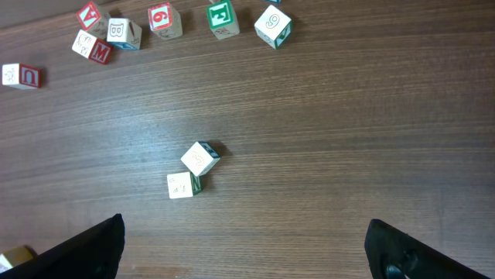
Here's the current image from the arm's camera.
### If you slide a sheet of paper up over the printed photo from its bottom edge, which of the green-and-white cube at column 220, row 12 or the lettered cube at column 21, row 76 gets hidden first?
the lettered cube

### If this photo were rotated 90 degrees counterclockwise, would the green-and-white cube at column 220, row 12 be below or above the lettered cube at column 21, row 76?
above

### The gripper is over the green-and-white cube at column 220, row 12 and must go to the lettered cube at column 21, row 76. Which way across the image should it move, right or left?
left

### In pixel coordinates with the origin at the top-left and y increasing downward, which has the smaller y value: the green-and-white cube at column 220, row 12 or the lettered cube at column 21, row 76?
the green-and-white cube

